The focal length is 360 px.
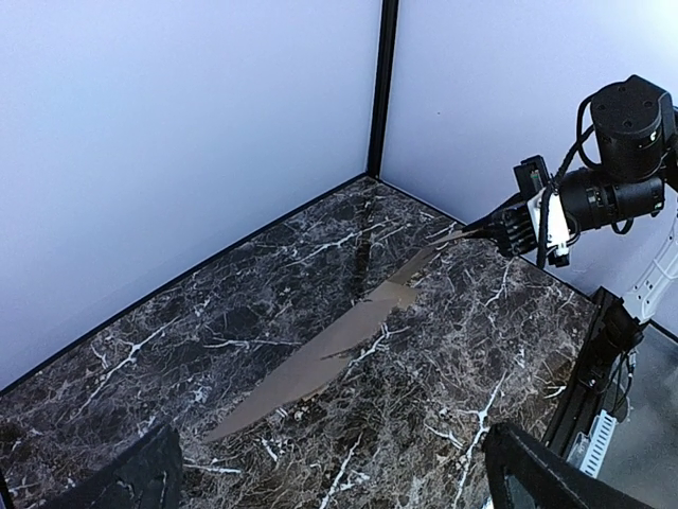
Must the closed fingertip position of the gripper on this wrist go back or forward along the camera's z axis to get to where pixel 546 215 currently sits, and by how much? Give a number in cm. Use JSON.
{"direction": "forward", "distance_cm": 13.9}

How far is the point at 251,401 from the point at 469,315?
429mm

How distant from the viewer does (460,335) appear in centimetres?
62.6

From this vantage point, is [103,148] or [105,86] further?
[103,148]

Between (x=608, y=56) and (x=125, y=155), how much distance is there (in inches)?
35.90

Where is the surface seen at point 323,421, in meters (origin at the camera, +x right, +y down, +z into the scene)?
(-0.009, 0.246, 0.506)

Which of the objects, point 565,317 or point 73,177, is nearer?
point 73,177

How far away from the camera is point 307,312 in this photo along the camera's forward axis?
65.9cm

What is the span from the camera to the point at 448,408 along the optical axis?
0.521m

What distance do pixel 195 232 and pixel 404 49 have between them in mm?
678

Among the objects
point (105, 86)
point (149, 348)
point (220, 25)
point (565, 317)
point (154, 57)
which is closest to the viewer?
point (105, 86)

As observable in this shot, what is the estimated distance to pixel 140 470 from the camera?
0.072 m

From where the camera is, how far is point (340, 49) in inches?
29.47

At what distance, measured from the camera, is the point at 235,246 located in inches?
30.97

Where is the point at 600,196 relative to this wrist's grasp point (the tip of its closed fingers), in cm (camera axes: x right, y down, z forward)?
(22.8, -10.5, 15.6)

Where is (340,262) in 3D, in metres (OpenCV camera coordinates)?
(0.022, 0.013, 0.761)

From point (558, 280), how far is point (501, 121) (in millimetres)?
399

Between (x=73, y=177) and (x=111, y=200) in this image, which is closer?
(x=73, y=177)

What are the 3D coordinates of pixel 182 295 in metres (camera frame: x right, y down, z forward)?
(-0.290, 0.077, 0.676)

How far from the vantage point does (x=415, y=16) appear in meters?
0.742

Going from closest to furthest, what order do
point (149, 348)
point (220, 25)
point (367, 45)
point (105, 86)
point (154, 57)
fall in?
point (105, 86) → point (154, 57) → point (220, 25) → point (149, 348) → point (367, 45)

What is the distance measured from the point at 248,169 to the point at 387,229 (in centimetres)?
34.6

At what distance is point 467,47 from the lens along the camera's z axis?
0.700 meters

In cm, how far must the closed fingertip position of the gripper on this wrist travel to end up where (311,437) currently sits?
44.7

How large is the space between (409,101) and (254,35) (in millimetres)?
469

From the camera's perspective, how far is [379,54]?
84.5 cm

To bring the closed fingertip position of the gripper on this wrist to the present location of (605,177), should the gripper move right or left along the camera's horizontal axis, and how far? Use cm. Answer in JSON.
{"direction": "right", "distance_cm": 23.2}
